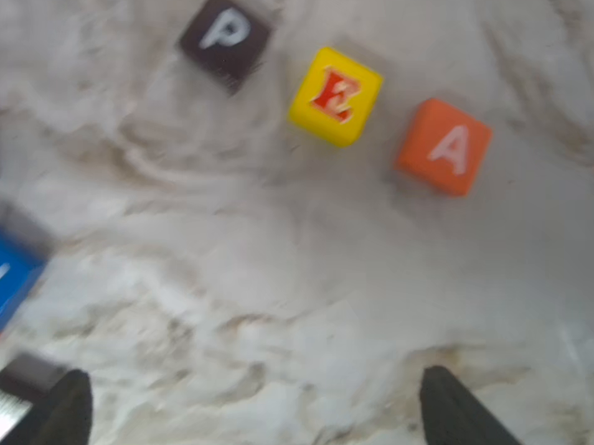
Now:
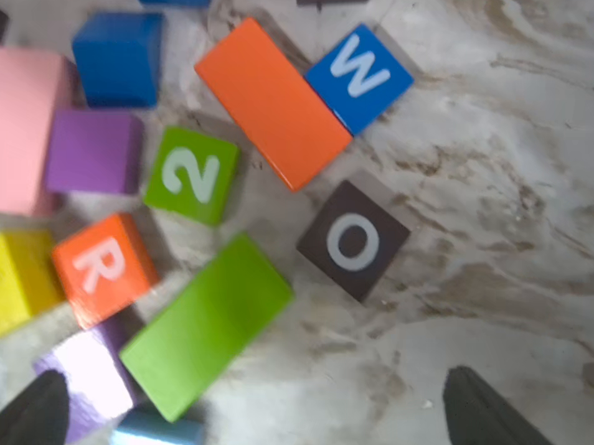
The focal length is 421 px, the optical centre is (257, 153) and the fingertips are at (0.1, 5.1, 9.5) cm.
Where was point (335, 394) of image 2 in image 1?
out of view
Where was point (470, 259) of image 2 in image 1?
[136, 403]
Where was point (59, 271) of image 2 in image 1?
out of view
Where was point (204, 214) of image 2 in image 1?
out of view
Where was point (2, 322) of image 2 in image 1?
out of view
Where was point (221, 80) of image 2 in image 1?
out of view
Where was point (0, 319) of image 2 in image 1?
out of view
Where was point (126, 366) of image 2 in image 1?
out of view
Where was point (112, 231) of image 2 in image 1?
out of view
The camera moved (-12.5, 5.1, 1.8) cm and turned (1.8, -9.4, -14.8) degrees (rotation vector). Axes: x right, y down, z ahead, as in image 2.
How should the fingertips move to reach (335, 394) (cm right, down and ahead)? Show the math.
Match in image 1: out of view, so can't triangulate
Estimated depth ≈ 15.5 cm
Right of the camera ≈ 2.9 cm
Down from the camera ≈ 8.3 cm
From the fingertips = (right, down, depth) - fingertips = (2.9, 8.3, 15.5) - (0.1, 5.1, 9.5) = (2.8, 3.2, 6.0) cm
Between the fingers? no
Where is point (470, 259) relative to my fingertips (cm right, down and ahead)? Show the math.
Match in image 1: (136, 403)
Lens distortion: small
Without the rotation = (136, 403) rotated by (-1.8, 9.4, 14.8) degrees = (147, 380)
Parallax in x = 147 - 470 = -323 px
Pixels from centre = 147 - 257 = -110 px
Depth = (focal length * move right - pixels from centre * move ahead) / parallax = (421 * (-12.5) - (-110) * 1.8) / (-323) = (-5262.5 - (-198)) / (-323) = -5064.5 / (-323) = 15.7 cm
Right of the camera ≈ 8.0 cm
Down from the camera ≈ 3.7 cm
From the fingertips = (right, down, depth) - fingertips = (8.0, 3.7, 15.7) - (0.1, 5.1, 9.5) = (7.9, -1.4, 6.2) cm
Between the fingers? no
